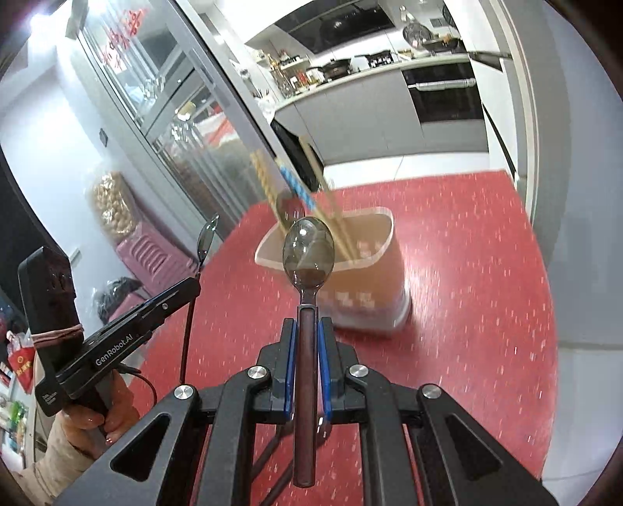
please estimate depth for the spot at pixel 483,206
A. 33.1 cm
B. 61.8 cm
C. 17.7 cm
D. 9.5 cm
A
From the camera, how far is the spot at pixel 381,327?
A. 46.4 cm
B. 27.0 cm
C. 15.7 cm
B
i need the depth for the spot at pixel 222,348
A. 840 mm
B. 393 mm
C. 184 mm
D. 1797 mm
B
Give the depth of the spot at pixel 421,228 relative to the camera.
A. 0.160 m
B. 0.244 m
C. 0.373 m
C
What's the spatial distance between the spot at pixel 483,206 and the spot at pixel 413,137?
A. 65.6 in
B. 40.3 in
A
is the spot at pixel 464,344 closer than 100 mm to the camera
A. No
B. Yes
A
